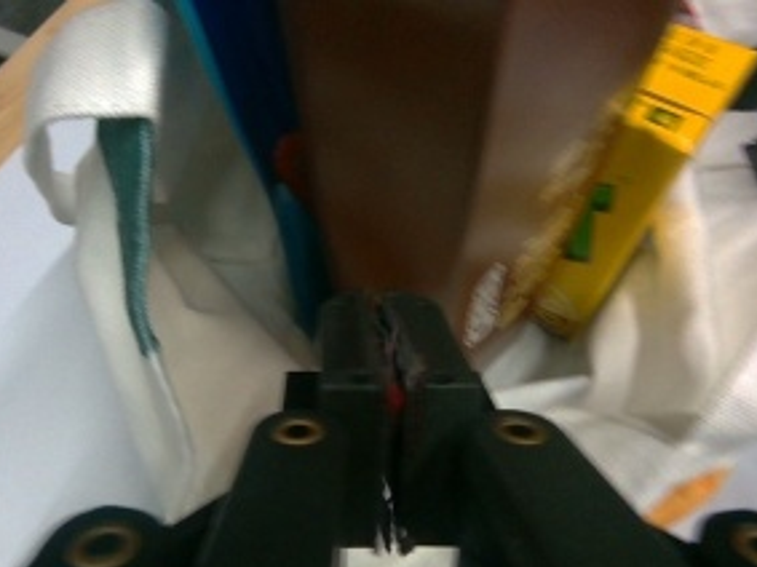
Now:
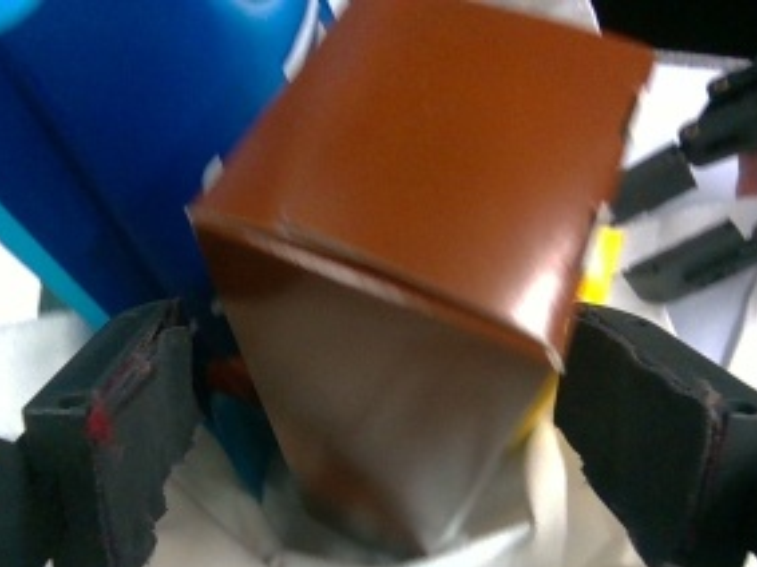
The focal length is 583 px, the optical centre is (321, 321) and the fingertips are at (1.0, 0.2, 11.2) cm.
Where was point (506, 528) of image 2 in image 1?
[559, 379]
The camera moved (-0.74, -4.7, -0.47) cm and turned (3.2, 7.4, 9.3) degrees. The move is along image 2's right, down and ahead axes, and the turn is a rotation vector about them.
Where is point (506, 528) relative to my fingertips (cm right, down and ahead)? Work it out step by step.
Match in image 1: (559, 379)
Lens distortion: small
Without the rotation = (559, 379) rotated by (-3.2, -7.4, -9.3) degrees = (485, 377)
Shift in y = 377 − 528 = -151 px
Pixels from centre = 377 − 321 = 56 px
Depth = (focal length × move down − pixels from centre × move ahead) ÷ shift = (583 × (-4.7) − 56 × (-0.47)) ÷ (-151) = (-2740.1 − (-26.32)) ÷ (-151) = -2713.78 ÷ (-151) = 18.0 cm
Right of the camera = (x − centre x) × depth ÷ focal length = (506 − 321) × 18.0 ÷ 583 = 5.7 cm
Down from the camera = (y − centre y) × depth ÷ focal length = (528 − 321) × 18.0 ÷ 583 = 6.4 cm
Offset = (right, down, depth) − fingertips = (5.7, 6.4, 18.0) − (1.0, 0.2, 11.2) = (4.7, 6.2, 6.8) cm
Is that point where the fingertips would close? no
